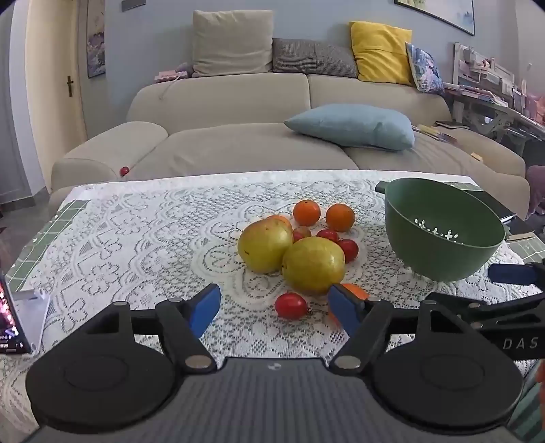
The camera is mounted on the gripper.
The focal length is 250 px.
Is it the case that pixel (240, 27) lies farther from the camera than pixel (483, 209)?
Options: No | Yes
Yes
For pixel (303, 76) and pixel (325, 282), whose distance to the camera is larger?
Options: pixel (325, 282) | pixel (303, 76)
pixel (303, 76)
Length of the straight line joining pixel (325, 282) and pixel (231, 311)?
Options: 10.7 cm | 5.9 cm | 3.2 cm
10.7 cm
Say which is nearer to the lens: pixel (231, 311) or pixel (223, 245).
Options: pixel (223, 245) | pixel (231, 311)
pixel (231, 311)
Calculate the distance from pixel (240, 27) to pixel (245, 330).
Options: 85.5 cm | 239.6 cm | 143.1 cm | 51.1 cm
143.1 cm
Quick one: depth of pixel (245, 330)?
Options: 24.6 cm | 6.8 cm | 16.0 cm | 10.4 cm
24.6 cm
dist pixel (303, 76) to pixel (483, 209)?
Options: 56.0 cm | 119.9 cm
119.9 cm
